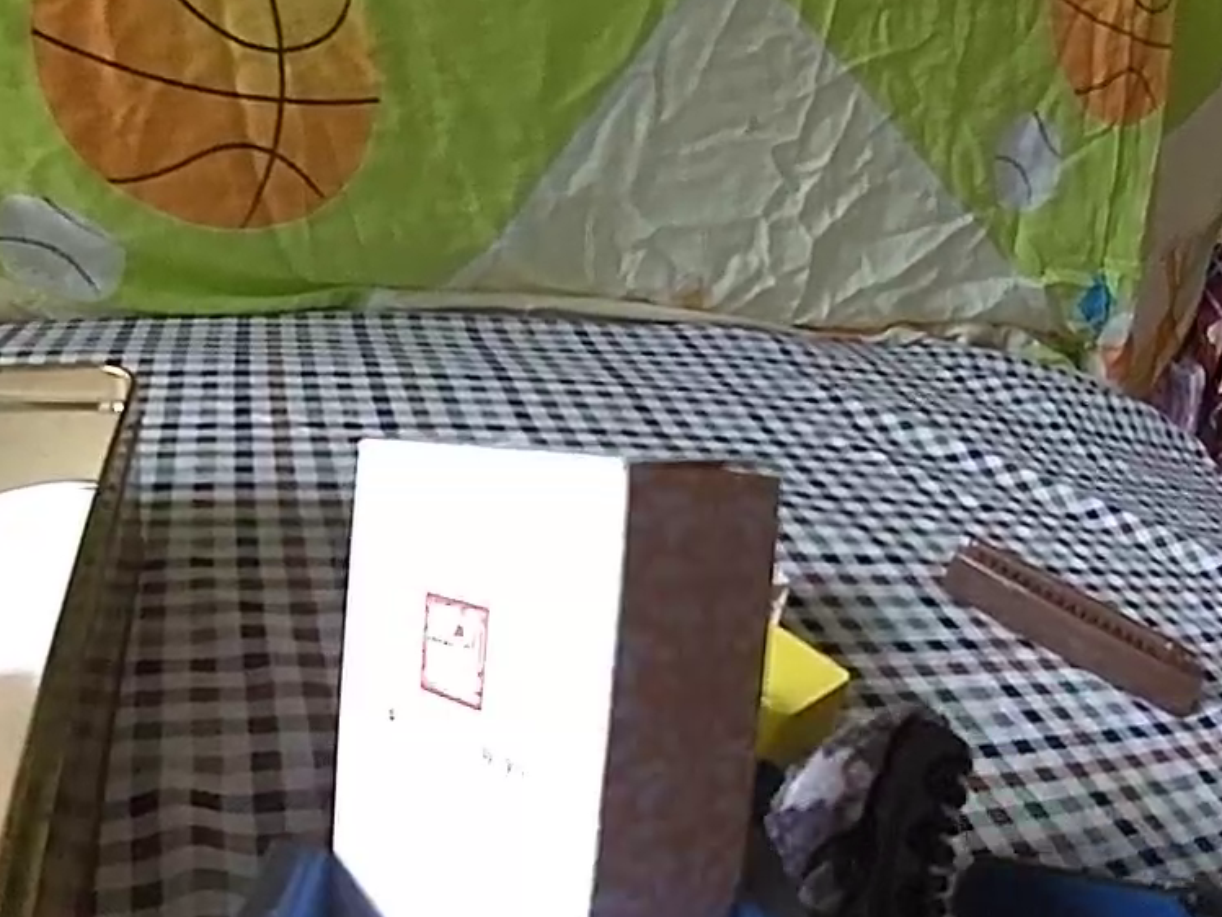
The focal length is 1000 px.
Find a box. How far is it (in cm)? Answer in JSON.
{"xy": [552, 651], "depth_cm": 8.8}
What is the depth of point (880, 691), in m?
0.27
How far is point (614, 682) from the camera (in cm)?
8.5
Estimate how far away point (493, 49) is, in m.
0.40
